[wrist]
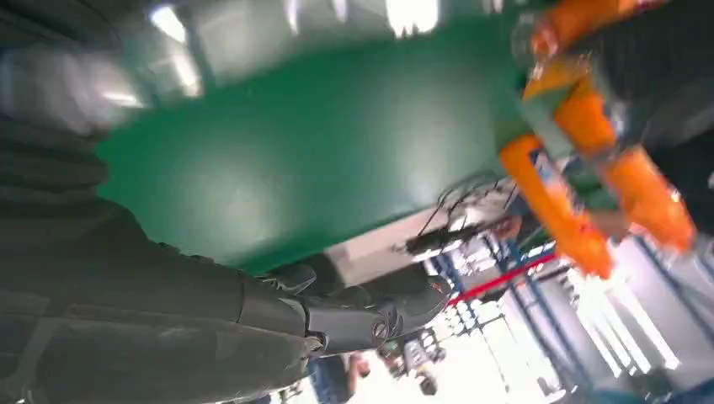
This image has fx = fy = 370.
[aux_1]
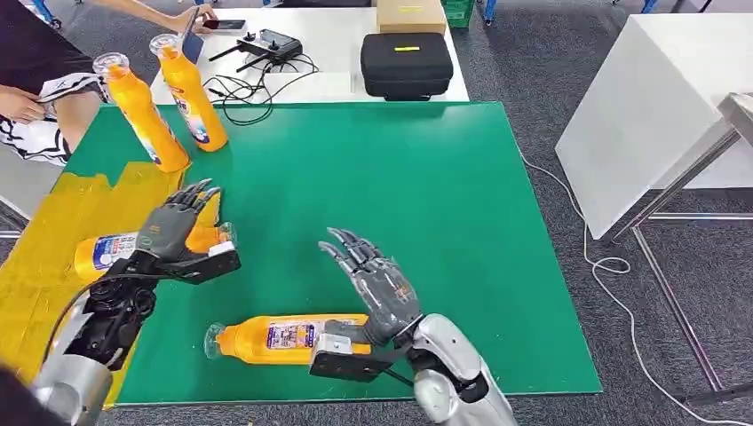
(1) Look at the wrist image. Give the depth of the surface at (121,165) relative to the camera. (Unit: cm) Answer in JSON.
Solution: {"result_cm": 37.4}
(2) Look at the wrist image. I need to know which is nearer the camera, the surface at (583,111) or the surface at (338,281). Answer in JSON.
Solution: {"result": "surface at (583,111)"}
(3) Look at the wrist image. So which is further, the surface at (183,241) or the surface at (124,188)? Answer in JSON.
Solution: {"result": "surface at (183,241)"}
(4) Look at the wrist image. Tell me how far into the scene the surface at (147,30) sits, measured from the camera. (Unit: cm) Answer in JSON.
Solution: {"result_cm": 26.1}
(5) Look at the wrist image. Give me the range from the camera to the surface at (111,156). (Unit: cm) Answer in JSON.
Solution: {"result_cm": 35.6}
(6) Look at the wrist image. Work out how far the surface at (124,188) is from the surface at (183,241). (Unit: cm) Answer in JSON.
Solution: {"result_cm": 17.7}
